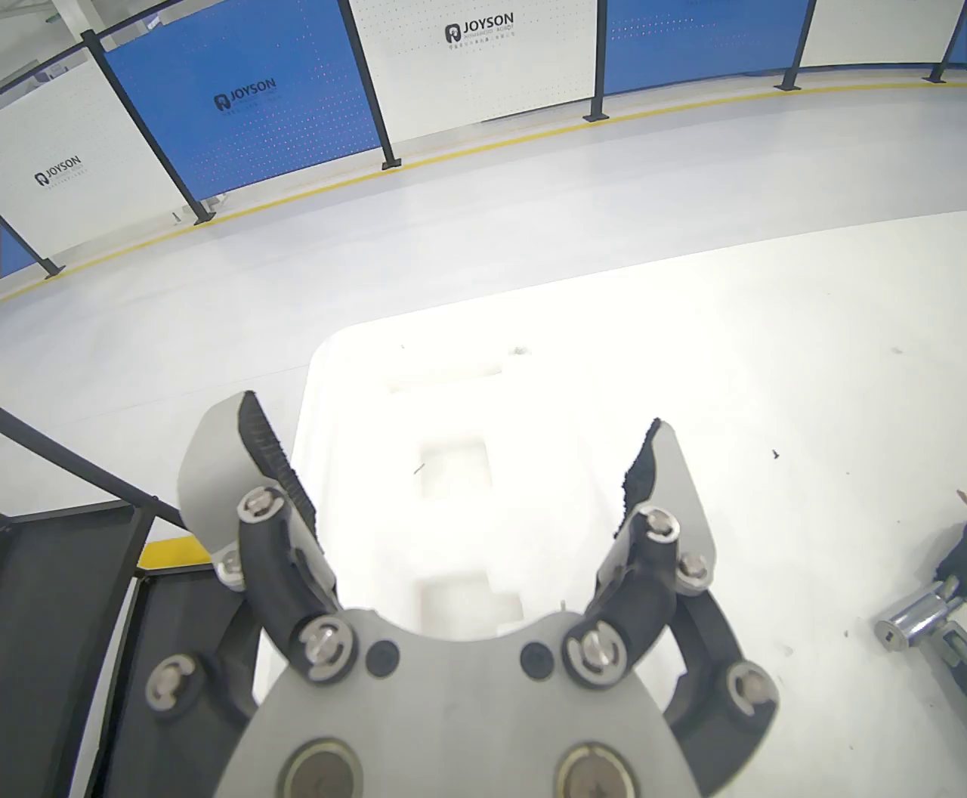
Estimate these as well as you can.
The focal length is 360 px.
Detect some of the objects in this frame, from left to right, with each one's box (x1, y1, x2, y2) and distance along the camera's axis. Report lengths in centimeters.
- blue partition panel: [107, 0, 379, 199], 193.4 cm
- white partition panel: [351, 0, 597, 141], 197.3 cm
- blue partition panel: [604, 0, 808, 94], 197.9 cm

